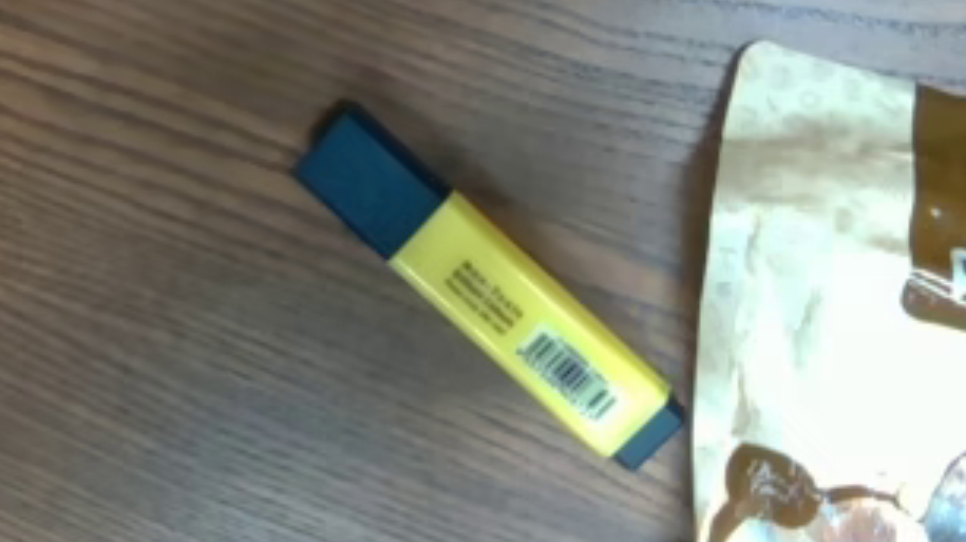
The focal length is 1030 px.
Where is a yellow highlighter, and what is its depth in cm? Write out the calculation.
Position in the image: (368, 179)
Opposite edges: (320, 134), (660, 444)
Size in the image = sqrt((660 - 320)**2 + (444 - 134)**2) = 460 px
True size ~ 11.4 cm
Distance = focal length * true size / size in the image = 1030 * 11.4 / 460 = 25.5 cm
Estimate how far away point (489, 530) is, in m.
0.280
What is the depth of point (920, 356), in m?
0.229
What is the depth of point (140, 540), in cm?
28.9
